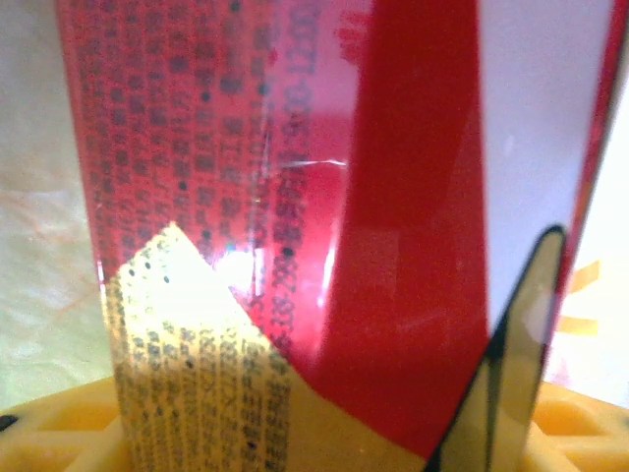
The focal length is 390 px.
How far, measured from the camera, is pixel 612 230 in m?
0.101

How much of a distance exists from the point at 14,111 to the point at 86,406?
0.056 meters

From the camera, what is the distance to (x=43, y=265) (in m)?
0.077

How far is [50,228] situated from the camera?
0.251ft

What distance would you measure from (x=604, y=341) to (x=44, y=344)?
0.168 metres

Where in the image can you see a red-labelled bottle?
(344, 246)

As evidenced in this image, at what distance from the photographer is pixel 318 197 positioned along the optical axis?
4.4 centimetres

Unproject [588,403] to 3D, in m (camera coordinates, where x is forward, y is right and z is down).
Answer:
(0.069, 0.049, 0.030)

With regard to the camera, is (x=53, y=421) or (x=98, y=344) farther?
(x=98, y=344)

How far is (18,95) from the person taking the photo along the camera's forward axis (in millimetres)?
70

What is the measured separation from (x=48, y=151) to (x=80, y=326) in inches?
1.47

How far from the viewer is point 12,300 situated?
0.246ft

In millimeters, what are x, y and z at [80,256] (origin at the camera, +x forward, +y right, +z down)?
(81, -50, 4)

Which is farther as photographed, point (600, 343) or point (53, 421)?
point (600, 343)

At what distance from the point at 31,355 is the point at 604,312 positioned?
158 mm

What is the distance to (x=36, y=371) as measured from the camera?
0.080 metres

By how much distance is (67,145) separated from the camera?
7.6cm

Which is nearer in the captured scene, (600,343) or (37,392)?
(37,392)
